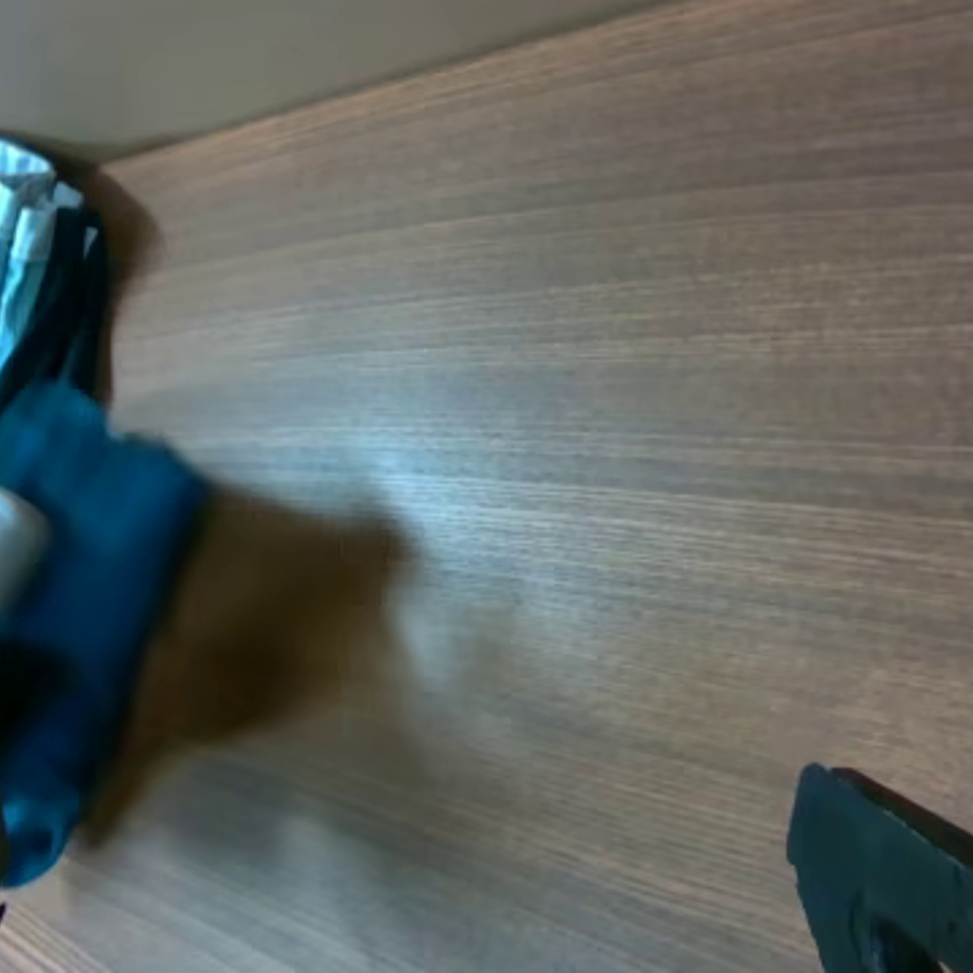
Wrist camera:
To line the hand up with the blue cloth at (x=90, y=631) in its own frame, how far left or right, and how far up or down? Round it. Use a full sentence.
The gripper should go 15 centimeters to the left and 16 centimeters down.
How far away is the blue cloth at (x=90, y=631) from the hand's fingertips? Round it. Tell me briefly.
The gap is 35 centimeters.
